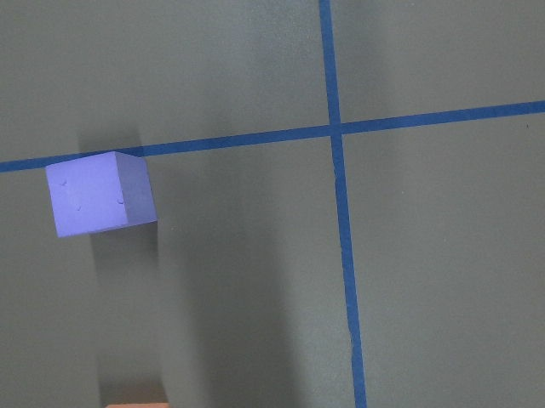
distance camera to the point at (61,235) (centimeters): 32.2
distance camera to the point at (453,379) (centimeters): 35.2
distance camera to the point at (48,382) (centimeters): 38.8
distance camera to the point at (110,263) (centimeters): 38.2
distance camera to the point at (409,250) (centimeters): 35.5
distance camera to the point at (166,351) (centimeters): 37.7
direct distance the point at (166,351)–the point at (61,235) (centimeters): 14.7
